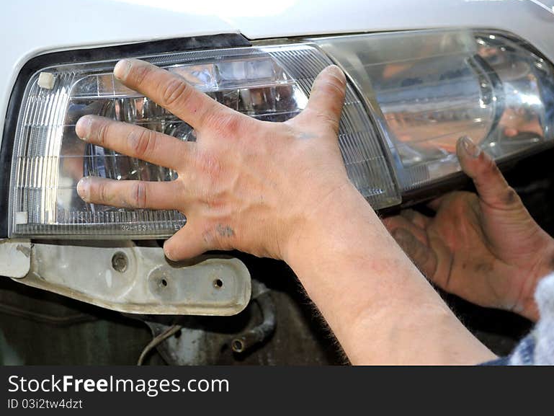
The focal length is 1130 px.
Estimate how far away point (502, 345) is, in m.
1.30
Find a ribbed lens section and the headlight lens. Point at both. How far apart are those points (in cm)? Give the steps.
Ribbed lens section: at (113, 99), depth ≈ 97.2 cm
Headlight lens: at (277, 91), depth ≈ 98.3 cm
Gap in the image plane ≈ 14.1 cm
Depth gap = 98.3 − 97.2 = 1.1 cm
Distance = √(gap in the image plane² + depth gap²) = √(14.1² + 1.1²) = 14.1 cm
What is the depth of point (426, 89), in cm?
106.1
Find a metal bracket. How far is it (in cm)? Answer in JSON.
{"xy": [138, 278], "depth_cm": 104.0}
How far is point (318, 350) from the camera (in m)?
1.25
